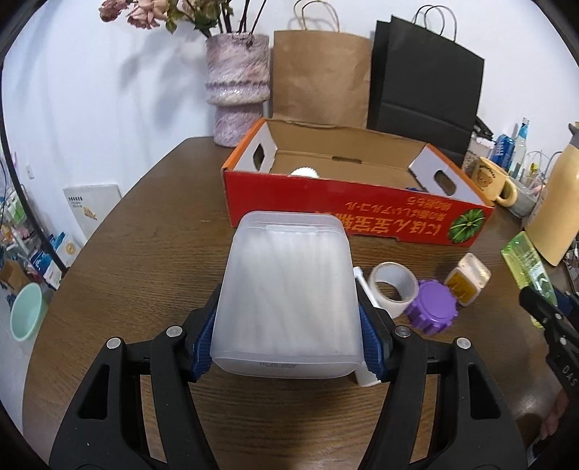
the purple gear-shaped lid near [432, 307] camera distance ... 15.0 centimeters
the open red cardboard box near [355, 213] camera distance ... 21.2 centimeters
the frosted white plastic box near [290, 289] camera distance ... 9.1 centimeters
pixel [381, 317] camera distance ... 8.3 centimeters
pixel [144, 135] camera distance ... 50.1 centimeters
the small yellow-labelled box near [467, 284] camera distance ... 15.8 centimeters
